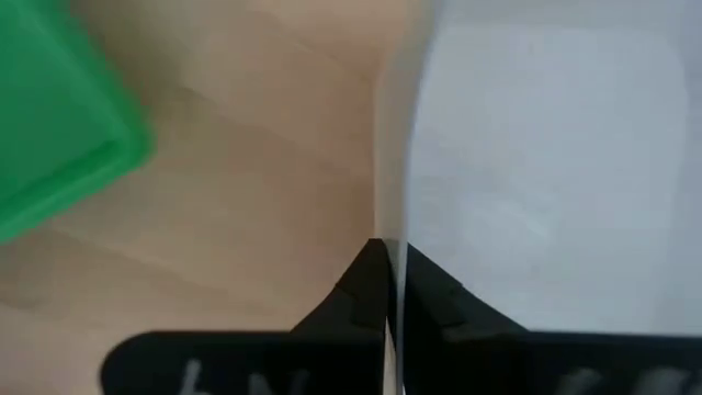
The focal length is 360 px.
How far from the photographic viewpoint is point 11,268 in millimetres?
162

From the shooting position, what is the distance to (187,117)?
0.527 ft

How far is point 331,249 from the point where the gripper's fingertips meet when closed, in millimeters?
86

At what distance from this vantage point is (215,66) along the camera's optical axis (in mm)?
157

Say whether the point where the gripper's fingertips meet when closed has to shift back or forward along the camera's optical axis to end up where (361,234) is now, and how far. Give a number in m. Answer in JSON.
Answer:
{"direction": "forward", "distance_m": 0.082}

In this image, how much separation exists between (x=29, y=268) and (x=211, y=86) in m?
0.121

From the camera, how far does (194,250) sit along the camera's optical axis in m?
0.178

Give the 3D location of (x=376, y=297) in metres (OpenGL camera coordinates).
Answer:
(0.005, -0.019, -0.069)

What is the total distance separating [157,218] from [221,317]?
0.063 metres

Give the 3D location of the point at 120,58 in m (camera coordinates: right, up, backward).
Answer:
(-0.098, 0.058, -0.148)

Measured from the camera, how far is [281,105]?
16.8cm

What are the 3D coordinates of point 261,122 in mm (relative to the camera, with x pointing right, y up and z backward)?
(-43, 36, -168)

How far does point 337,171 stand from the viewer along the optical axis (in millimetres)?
182

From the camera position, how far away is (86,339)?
17.9cm

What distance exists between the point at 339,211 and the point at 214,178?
64 mm

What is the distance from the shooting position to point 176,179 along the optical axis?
167 millimetres

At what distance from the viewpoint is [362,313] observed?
0.063 m

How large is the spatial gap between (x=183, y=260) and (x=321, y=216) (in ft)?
0.239

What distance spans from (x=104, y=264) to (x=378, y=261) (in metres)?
0.152

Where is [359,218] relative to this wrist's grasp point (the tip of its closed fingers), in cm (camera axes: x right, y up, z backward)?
(-0.7, 0.7, -8.1)

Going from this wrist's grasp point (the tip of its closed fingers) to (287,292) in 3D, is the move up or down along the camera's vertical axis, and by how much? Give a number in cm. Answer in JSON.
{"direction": "down", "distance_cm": 3.3}

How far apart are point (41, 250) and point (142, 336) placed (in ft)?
0.586
